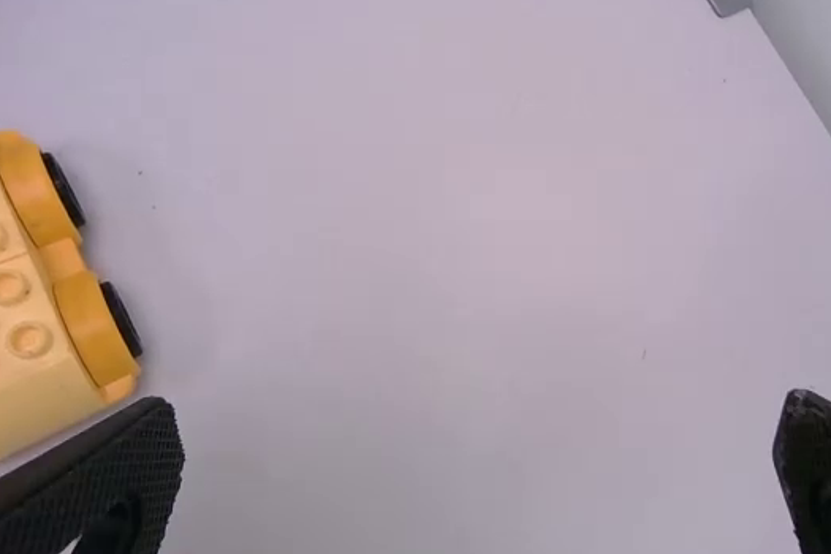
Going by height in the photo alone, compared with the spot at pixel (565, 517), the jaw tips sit higher.
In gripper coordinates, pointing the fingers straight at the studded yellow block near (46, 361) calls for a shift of 4.7 inches to the left and 1.6 inches down.
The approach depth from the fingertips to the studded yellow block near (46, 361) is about 2.5 inches.
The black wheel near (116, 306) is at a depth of 7.7 inches.
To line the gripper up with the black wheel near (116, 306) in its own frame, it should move 4.5 inches to the left and 1.7 inches down.
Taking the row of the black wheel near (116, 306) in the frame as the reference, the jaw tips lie below it.
